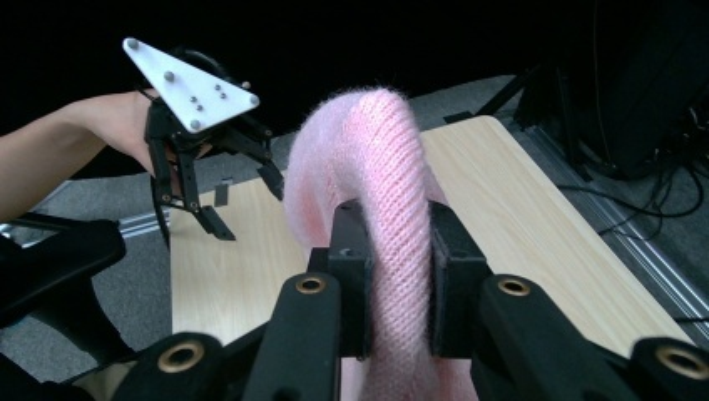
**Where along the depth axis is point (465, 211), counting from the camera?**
21.8 inches

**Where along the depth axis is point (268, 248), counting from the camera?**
21.0 inches

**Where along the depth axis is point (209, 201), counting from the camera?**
23.3 inches

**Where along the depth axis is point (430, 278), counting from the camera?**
3.5 inches

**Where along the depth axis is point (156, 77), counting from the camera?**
9.6 inches

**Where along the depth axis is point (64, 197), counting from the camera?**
56.1 inches

